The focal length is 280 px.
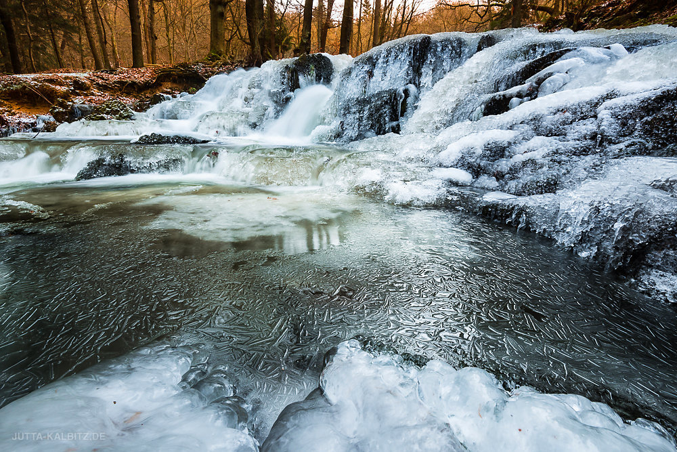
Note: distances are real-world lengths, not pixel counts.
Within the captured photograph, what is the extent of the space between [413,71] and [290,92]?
13.1 feet

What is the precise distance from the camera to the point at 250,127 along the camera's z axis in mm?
8312

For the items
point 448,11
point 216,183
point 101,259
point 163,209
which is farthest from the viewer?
point 448,11

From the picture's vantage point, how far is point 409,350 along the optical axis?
3.96 ft

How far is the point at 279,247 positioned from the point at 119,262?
102 centimetres

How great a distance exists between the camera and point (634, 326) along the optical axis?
1.37 metres

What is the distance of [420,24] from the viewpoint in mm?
22078

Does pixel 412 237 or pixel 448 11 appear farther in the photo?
pixel 448 11

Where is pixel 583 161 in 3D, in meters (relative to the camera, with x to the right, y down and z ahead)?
(2.41, -0.63, 2.78)

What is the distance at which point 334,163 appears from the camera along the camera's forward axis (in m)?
4.36

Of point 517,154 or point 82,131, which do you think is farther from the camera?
point 82,131

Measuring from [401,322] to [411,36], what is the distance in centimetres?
876

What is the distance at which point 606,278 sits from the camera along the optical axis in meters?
1.79

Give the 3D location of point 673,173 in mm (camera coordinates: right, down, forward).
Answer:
(2395, -373, 2016)

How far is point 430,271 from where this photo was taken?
1.81 m

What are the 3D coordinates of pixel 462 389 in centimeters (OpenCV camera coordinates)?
(43, 57, 98)

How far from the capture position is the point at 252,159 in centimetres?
477

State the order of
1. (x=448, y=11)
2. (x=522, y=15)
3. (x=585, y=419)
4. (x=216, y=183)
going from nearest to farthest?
(x=585, y=419)
(x=216, y=183)
(x=522, y=15)
(x=448, y=11)

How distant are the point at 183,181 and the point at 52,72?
1058cm

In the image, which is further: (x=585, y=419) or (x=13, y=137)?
(x=13, y=137)

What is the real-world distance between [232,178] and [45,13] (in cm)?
1568

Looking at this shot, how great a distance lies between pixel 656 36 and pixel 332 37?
26570 millimetres

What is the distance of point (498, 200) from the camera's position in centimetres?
283
